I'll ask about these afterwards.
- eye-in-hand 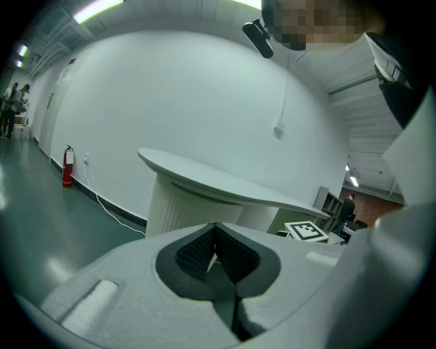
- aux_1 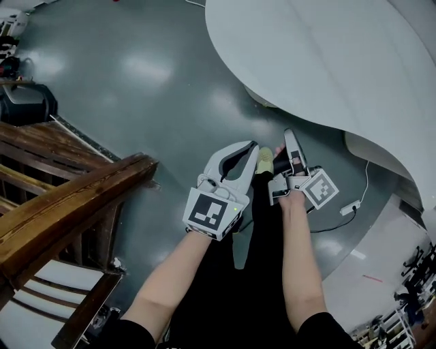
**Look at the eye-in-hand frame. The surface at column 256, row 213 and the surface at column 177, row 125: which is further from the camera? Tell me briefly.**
The surface at column 256, row 213 is the farther one.

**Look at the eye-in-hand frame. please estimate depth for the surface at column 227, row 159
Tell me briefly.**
I'd say 31.4 inches.

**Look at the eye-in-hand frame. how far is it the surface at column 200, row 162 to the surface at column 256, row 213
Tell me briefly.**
Roughly 27.8 inches.

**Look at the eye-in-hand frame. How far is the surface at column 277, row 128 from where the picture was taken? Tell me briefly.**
31.8 inches, roughly.

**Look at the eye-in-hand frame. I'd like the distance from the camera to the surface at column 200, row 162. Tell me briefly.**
Looks like 30.5 inches.

